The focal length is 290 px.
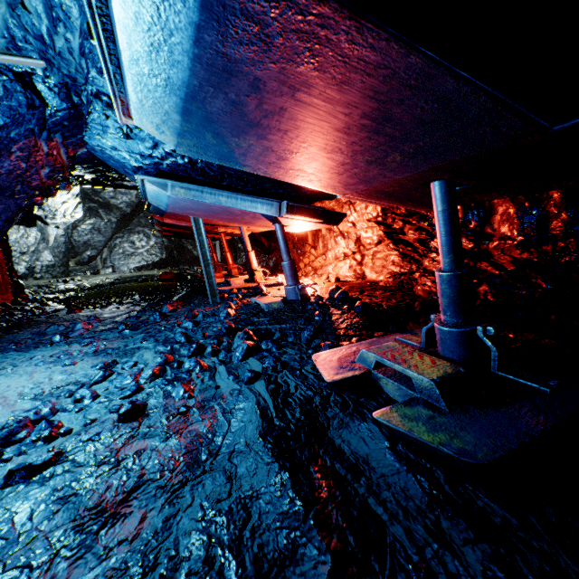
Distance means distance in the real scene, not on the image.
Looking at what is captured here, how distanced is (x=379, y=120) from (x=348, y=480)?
1.87 meters

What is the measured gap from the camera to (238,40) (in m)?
1.02

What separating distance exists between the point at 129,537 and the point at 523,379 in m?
2.56

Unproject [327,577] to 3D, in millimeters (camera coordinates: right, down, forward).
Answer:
(144, 1104, 1109)

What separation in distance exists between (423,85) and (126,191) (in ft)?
68.7

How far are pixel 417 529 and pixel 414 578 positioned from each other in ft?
0.69

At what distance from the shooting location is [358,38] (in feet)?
3.13

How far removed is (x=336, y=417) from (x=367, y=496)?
648mm

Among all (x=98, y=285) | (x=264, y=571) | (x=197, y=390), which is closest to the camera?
(x=264, y=571)

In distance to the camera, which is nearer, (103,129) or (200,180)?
(103,129)

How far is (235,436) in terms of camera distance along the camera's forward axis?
200 centimetres

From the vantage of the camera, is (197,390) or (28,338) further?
(28,338)

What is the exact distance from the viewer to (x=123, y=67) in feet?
4.81

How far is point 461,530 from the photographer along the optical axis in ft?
4.08

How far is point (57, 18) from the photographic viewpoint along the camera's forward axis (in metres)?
2.88

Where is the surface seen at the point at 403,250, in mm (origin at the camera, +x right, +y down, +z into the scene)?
(2280, -790, 5812)

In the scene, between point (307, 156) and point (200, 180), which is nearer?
point (307, 156)

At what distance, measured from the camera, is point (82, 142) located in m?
4.82

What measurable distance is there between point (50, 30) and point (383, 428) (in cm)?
506

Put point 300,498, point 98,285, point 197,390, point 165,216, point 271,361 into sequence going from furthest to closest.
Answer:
1. point 98,285
2. point 165,216
3. point 271,361
4. point 197,390
5. point 300,498

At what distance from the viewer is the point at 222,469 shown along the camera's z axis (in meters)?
1.72

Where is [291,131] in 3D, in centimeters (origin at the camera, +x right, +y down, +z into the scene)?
(1, -90, 165)

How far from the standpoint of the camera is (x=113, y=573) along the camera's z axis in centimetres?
120
